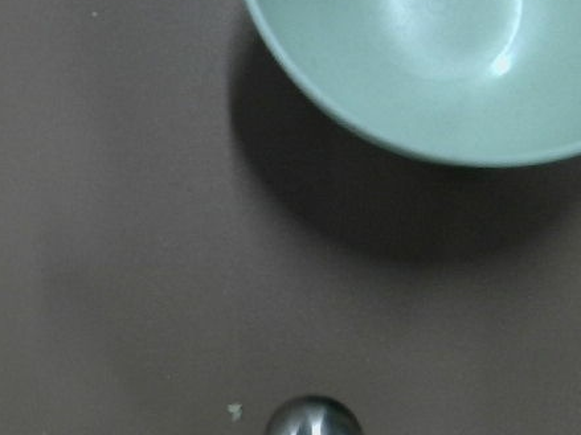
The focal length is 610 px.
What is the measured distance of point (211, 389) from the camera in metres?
0.204

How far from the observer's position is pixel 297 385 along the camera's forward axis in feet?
0.668

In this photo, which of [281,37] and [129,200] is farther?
[129,200]

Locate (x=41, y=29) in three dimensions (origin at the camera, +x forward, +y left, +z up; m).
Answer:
(0.218, 0.088, 0.067)

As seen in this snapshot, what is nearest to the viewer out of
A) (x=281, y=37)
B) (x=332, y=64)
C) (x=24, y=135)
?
(x=281, y=37)

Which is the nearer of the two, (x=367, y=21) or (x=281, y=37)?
(x=281, y=37)

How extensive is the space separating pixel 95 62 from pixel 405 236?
0.406 feet

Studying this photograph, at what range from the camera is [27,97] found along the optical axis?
21.5 centimetres

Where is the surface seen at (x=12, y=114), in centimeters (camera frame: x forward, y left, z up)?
(21.5, 9.8, 3.6)

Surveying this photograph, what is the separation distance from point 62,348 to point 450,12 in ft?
0.573

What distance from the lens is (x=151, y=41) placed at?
21.7cm

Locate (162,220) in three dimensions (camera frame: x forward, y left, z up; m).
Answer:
(0.210, 0.044, -0.001)

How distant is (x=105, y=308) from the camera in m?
0.207

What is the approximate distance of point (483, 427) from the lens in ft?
0.664

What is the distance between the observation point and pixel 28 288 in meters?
0.208

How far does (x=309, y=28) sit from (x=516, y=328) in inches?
4.68

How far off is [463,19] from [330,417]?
0.455 feet

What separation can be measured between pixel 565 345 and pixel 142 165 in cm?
15.6

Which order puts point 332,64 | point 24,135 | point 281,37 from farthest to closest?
point 24,135 > point 332,64 > point 281,37

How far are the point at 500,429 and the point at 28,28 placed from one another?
8.42 inches

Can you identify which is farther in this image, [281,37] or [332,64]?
[332,64]

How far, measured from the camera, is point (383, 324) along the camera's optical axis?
206 millimetres

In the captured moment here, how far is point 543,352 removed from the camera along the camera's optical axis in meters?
0.205
